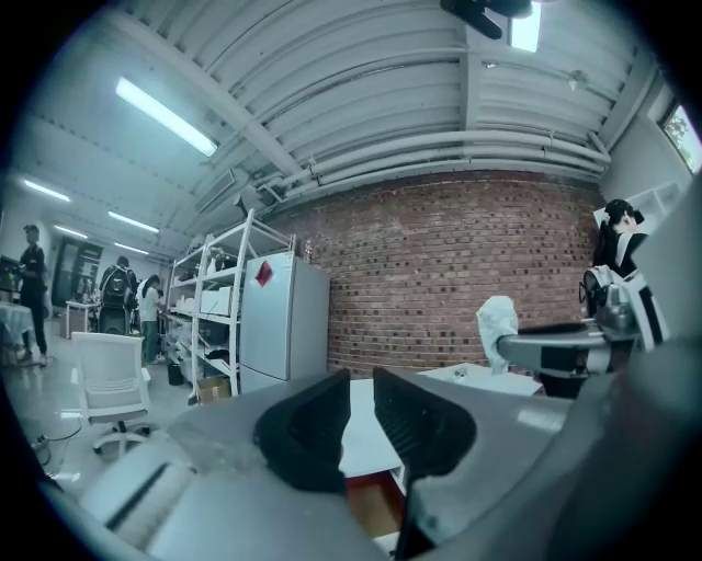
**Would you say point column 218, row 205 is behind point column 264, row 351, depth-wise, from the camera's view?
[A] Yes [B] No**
[A]

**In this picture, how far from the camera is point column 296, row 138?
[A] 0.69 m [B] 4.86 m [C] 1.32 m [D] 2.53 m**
[C]

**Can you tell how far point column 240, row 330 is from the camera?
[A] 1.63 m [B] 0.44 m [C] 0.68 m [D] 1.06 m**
[D]

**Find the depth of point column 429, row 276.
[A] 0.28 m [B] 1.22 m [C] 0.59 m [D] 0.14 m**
[B]

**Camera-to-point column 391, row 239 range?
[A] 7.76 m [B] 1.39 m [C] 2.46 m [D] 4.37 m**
[B]

